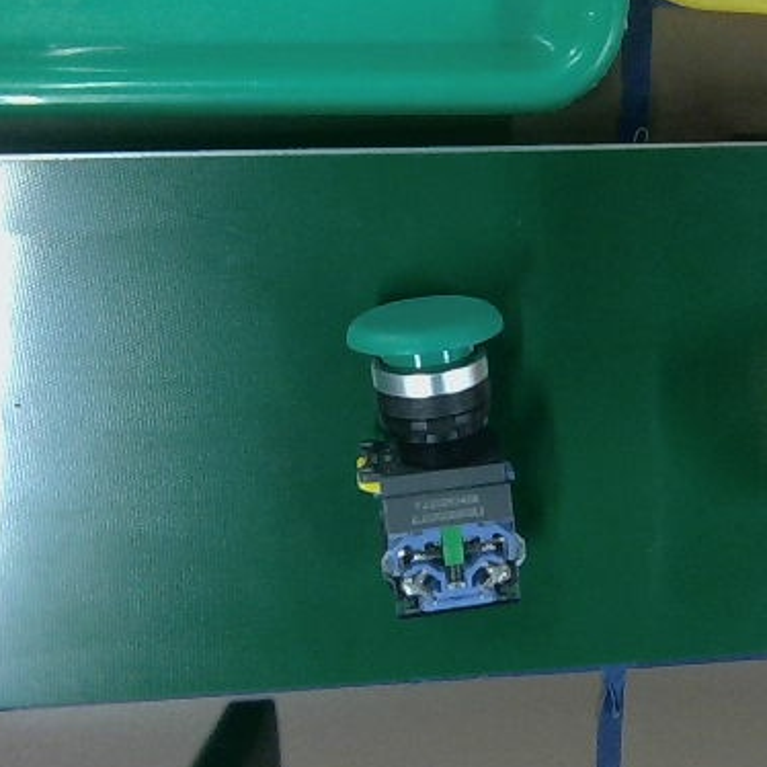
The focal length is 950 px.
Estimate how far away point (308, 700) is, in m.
0.35
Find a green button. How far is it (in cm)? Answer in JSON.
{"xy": [431, 331], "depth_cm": 23.1}
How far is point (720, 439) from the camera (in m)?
0.27
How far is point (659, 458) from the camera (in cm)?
26.9
